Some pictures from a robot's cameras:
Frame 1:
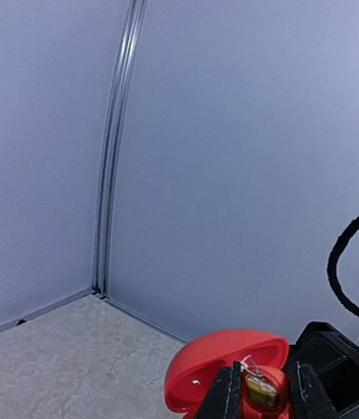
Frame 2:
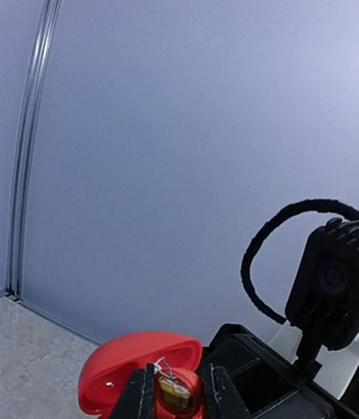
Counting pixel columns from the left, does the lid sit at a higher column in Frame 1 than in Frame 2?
yes
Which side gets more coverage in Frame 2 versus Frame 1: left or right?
right
